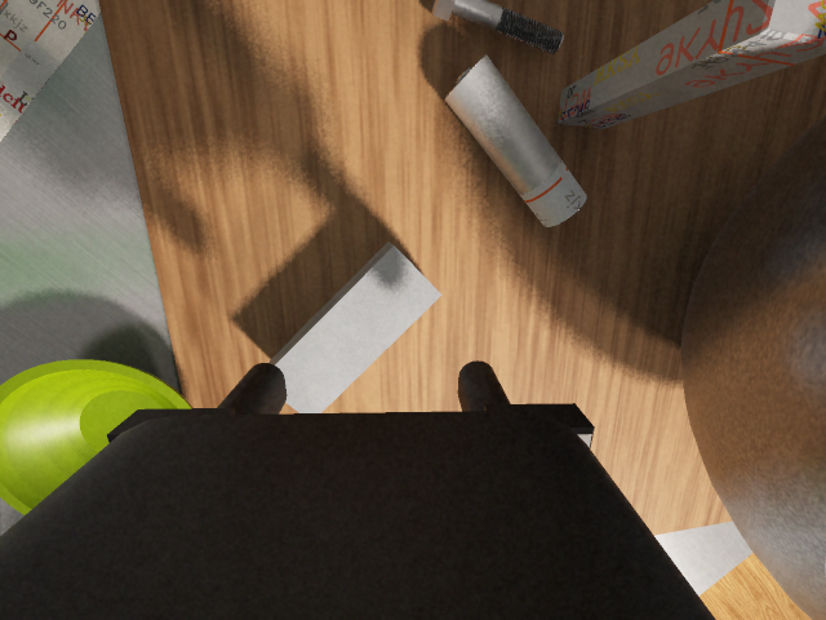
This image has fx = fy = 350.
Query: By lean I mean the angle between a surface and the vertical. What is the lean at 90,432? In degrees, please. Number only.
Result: 90
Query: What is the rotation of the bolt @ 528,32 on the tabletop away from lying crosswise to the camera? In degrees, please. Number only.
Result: 14
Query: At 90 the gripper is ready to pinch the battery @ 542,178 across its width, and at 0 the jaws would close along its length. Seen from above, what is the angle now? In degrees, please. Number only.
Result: 45
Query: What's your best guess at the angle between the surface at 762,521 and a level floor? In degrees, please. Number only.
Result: 79
